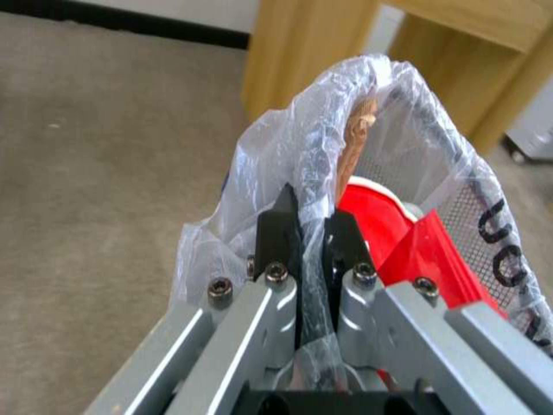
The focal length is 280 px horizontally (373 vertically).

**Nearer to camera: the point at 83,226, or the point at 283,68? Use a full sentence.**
The point at 83,226 and the point at 283,68 differ in depth, and the closer of them is the point at 83,226.

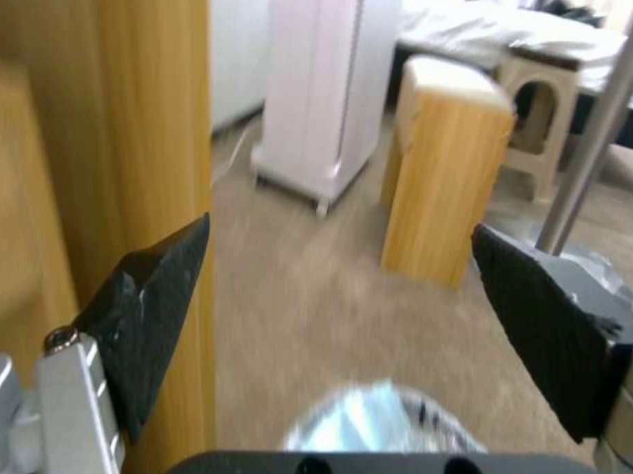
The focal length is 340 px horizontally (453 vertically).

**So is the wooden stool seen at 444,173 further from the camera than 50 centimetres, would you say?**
yes

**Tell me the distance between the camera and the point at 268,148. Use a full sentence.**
In camera coordinates, the point at 268,148 has a depth of 116.0 centimetres.

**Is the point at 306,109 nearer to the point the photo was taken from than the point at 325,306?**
no

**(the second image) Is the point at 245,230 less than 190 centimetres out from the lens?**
yes

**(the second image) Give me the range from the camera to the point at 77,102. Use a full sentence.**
The picture puts the point at 77,102 at a depth of 29.6 centimetres.

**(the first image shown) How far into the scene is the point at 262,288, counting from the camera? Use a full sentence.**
The point at 262,288 is at a depth of 8.4 centimetres.

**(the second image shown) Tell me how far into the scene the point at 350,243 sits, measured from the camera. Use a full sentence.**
The point at 350,243 has a depth from the camera of 107.9 centimetres.

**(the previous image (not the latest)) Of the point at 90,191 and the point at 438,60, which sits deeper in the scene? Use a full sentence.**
When the point at 90,191 and the point at 438,60 are compared by camera distance, the farther is the point at 438,60.

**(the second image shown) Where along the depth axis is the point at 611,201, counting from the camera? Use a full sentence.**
The distance from the camera to the point at 611,201 comes out to 161.9 centimetres.

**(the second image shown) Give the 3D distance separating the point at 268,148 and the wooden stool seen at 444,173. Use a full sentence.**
The vector from the point at 268,148 to the wooden stool seen at 444,173 has a length of 58.7 centimetres.

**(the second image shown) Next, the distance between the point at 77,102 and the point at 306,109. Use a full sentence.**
From the point at 77,102 to the point at 306,109 it is 80.3 centimetres.

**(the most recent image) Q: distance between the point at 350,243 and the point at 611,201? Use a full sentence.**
As the crow flies, the point at 350,243 to the point at 611,201 is 144.1 centimetres.

